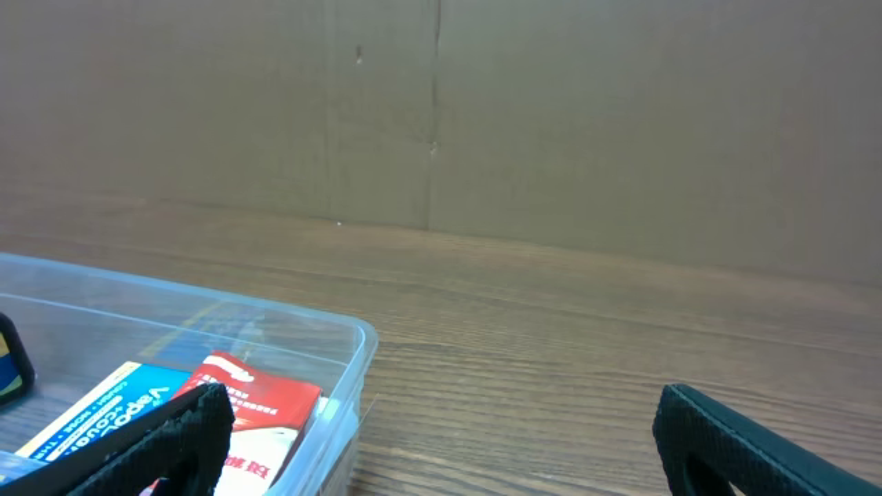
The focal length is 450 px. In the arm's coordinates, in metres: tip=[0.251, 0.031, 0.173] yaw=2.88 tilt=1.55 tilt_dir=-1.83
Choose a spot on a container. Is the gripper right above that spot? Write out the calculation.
Container: at (97, 317)
Going straight down, the gripper lands: below the picture
Error right in the picture ≈ -0.240 m
Error up in the picture ≈ 0.193 m
Picture right, in the arm's axes = (cos(yaw), sin(yaw)) = (cos(2.88), sin(2.88)) = (-0.966, 0.259)
Picture up, in the arm's axes = (-sin(yaw), cos(yaw)) = (-0.259, -0.966)
Move = error right × picture right + error up × picture up = -0.240 × (-0.966, 0.259) + 0.193 × (-0.259, -0.966) = (0.182, -0.249) m
Target = tip + move = (0.251, 0.031) + (0.182, -0.249) = (0.433, -0.218) m
Distance to move = √(0.182² + (-0.249)²) = 0.308 m
Lined up (within 0.02 m)? 0.308 ≥ 0.02, so no
